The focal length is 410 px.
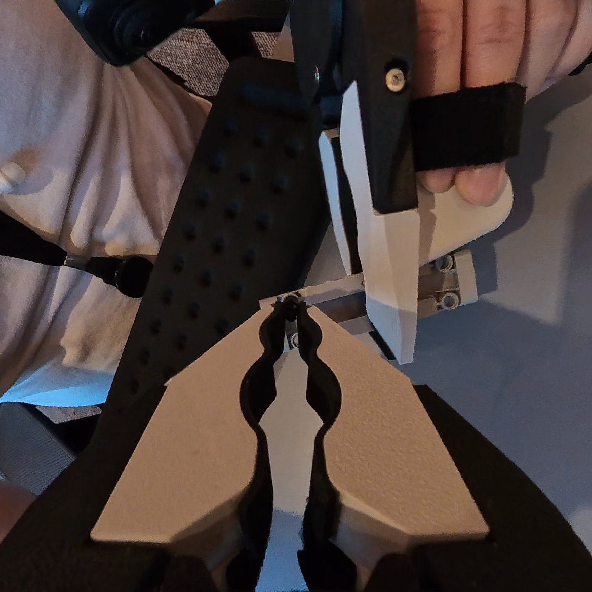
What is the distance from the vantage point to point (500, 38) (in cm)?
13.1

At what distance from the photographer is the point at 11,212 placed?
0.871 feet

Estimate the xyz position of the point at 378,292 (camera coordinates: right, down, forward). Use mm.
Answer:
(31, 1, 152)

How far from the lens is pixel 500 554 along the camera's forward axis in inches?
2.25

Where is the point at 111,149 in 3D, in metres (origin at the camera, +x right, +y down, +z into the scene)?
(-0.131, -0.100, 0.307)

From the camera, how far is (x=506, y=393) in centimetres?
19.5

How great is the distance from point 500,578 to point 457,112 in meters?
0.12

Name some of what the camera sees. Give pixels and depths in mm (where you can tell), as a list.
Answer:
- pin (291, 308)
- beam assembly (450, 280): 172 mm
- black perforated panel (232, 225): 248 mm

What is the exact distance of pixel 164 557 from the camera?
5.8 cm

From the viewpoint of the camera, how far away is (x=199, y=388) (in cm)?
9.3

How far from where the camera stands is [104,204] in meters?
0.30

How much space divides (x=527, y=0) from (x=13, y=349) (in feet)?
1.09

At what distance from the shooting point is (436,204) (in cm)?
15.1
